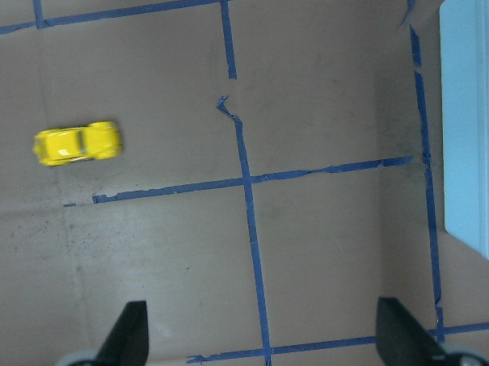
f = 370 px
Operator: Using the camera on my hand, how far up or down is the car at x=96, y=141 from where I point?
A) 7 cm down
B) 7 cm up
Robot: B
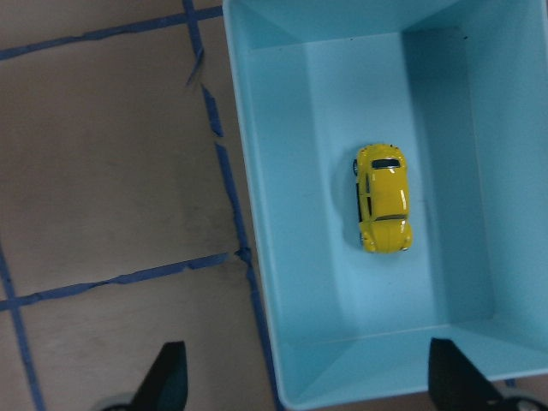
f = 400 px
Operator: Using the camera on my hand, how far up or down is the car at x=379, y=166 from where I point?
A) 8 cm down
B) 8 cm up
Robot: B
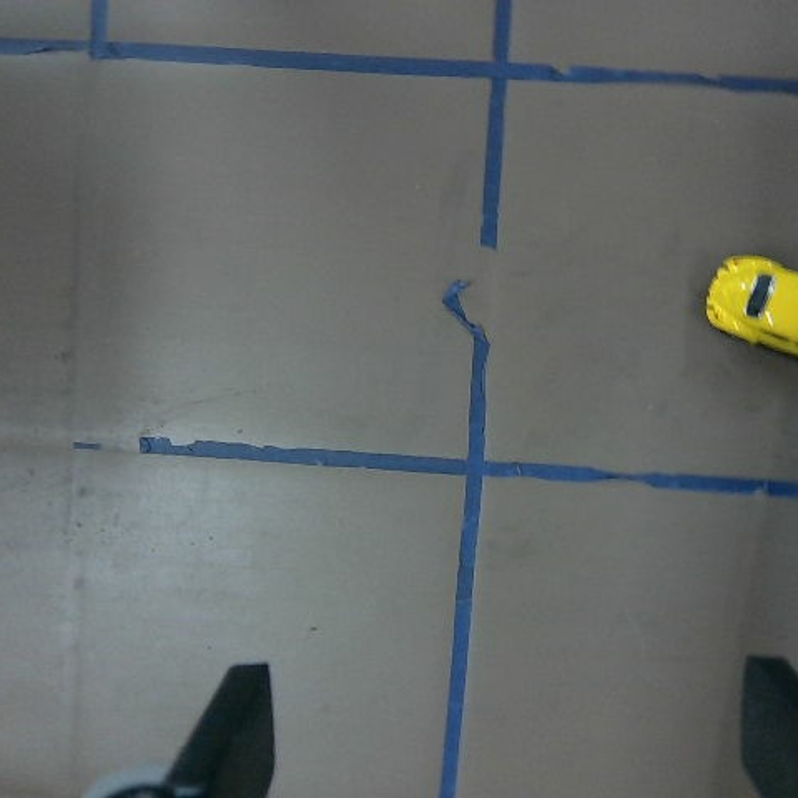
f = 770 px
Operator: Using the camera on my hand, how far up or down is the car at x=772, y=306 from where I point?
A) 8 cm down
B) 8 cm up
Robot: B
